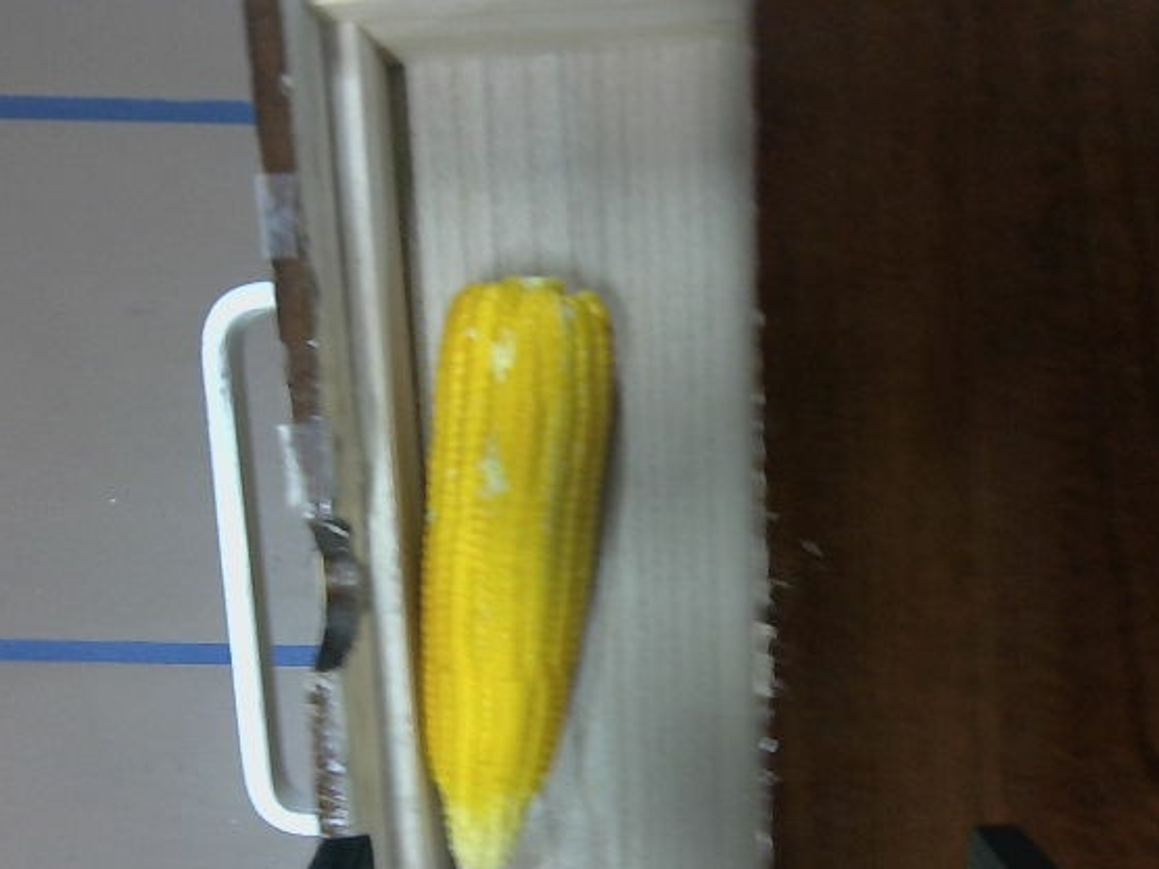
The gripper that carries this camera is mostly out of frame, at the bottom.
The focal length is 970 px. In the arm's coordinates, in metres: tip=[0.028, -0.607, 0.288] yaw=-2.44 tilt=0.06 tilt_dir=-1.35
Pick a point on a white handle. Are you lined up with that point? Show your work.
White handle: pixel (278, 803)
Where the gripper would land: (616, 650)
Error right in the image ≈ -0.154 m
Error up in the image ≈ -0.097 m
Image right, in the arm's axes = (cos(yaw), sin(yaw)) = (cos(-2.44), sin(-2.44)) = (-0.764, -0.645)
Image up, in the arm's axes = (-sin(yaw), cos(yaw)) = (0.645, -0.764)
Move = error right * image right + error up * image up = -0.154 * (-0.764, -0.645) + (-0.097) * (0.645, -0.764) = (0.055, 0.173) m
Goal = tip + move = (0.028, -0.607) + (0.055, 0.173) = (0.083, -0.434) m
Distance to move = sqrt(0.055^2 + 0.173^2) = 0.182 m
Lined up (within 0.02 m)? 0.182 >= 0.02, so no
